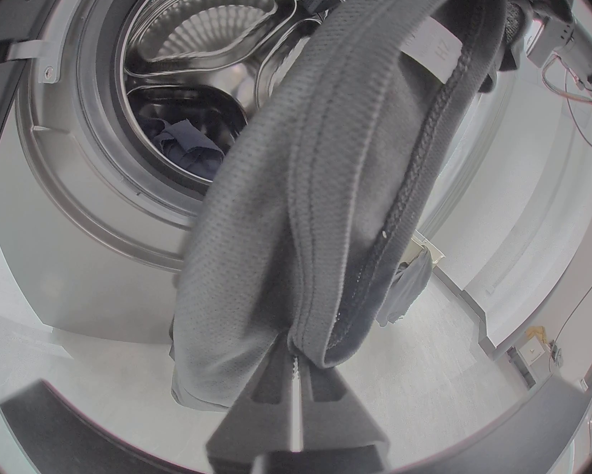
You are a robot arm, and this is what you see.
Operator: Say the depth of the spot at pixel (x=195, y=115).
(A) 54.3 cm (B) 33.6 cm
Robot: B
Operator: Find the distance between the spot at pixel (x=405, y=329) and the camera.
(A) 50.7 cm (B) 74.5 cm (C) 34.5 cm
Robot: B
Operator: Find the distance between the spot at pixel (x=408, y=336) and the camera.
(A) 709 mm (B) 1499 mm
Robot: A
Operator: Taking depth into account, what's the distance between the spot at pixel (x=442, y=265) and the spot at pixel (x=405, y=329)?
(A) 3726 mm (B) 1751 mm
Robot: B
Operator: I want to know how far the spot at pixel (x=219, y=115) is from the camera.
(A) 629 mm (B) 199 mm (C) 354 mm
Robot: C
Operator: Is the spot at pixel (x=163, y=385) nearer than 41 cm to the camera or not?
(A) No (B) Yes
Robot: B
